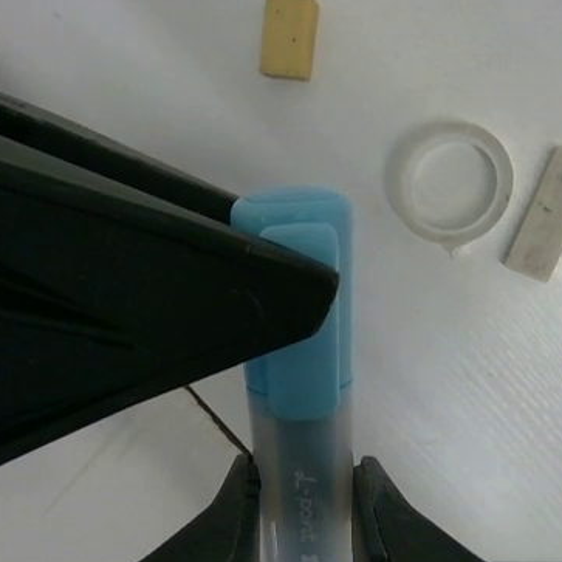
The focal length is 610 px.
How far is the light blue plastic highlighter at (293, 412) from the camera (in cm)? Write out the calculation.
True size ≈ 2.2 cm
Edges: (251, 414), (350, 411)
Size in pixels = √((350 − 251)² + (414 − 411)²) = 99 px
Depth = focal length × true size ÷ size in pixels = 610 × 2.2 ÷ 99 = 13.6 cm
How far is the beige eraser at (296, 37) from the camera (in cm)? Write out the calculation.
True size ≈ 2.3 cm
Edges: (264, 35), (315, 39)
Size in pixels = √((315 − 264)² + (39 − 35)²) = 51 px
Depth = focal length × true size ÷ size in pixels = 610 × 2.3 ÷ 51 = 27.5 cm
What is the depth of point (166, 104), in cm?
29.9
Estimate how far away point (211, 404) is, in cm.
33.0
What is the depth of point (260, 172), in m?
0.294
